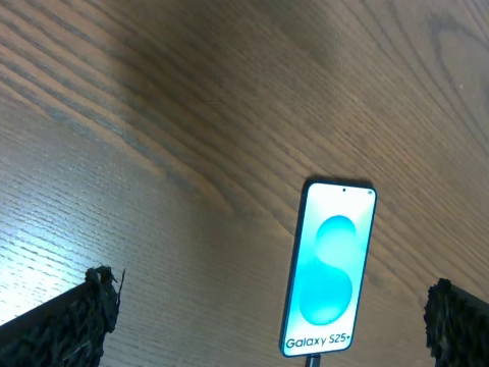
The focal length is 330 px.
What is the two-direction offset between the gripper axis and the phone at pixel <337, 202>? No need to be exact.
0.06 meters to the right, 0.07 meters down
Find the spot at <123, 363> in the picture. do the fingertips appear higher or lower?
Higher
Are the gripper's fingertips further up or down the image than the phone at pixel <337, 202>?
Down
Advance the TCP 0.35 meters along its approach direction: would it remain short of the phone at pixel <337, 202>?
No
